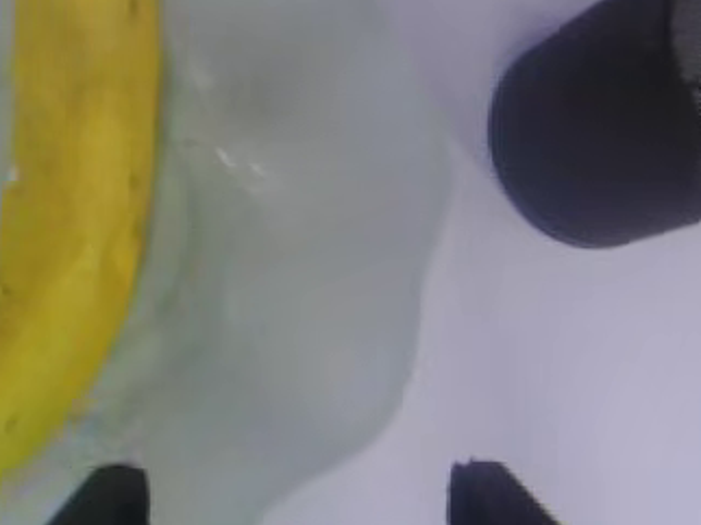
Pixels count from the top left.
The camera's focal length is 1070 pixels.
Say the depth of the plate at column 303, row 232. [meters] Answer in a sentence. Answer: The plate at column 303, row 232 is at a depth of 0.315 meters.
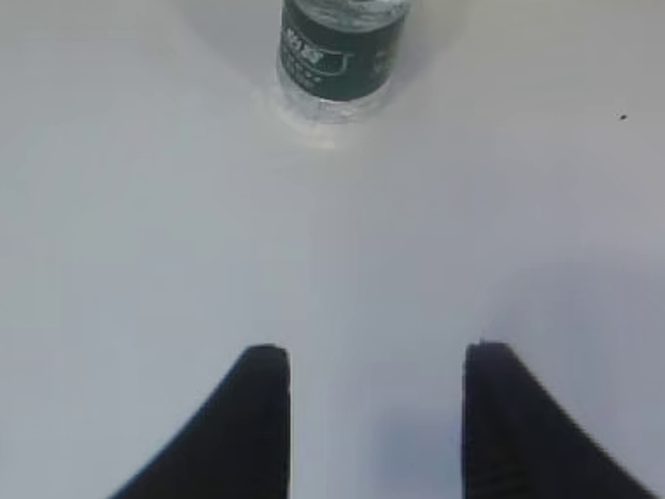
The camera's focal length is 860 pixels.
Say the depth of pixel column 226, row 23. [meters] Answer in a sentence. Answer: Pixel column 226, row 23 is at a depth of 0.458 meters.
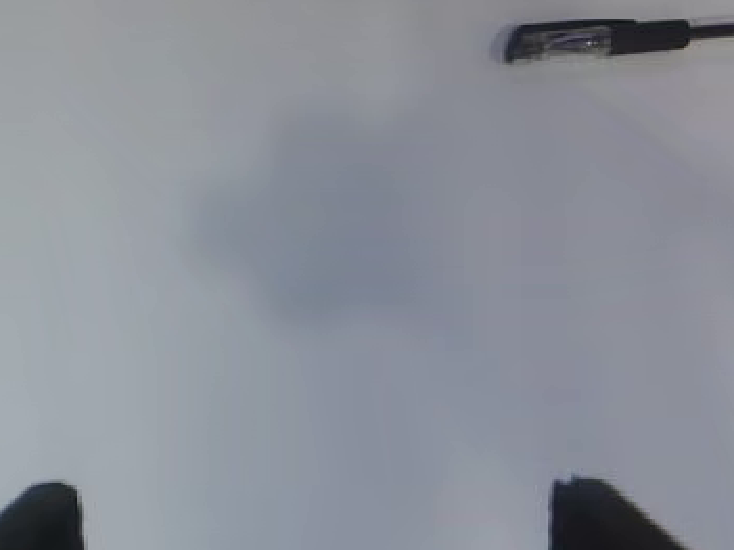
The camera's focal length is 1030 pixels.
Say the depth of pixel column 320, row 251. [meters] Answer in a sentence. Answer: Pixel column 320, row 251 is at a depth of 0.331 meters.
